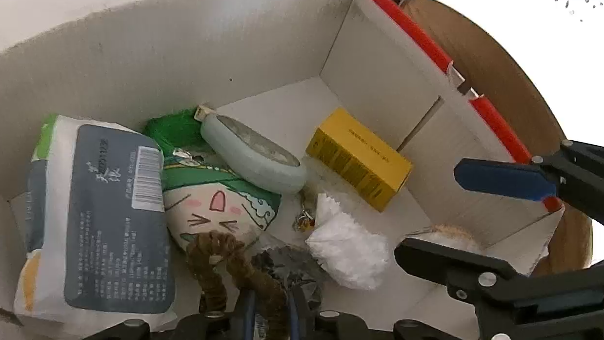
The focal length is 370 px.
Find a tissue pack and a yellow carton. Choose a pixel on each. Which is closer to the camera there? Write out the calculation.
Tissue pack: pixel (104, 216), depth ≈ 15.5 cm
Yellow carton: pixel (358, 167), depth ≈ 23.9 cm
Depths: 15.5 < 23.9
Closer: tissue pack
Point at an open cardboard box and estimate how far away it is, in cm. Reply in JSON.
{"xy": [177, 6], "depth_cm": 16.6}
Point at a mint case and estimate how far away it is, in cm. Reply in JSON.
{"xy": [255, 153], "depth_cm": 19.7}
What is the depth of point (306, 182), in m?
0.231
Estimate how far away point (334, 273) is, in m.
0.193
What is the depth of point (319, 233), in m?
0.195
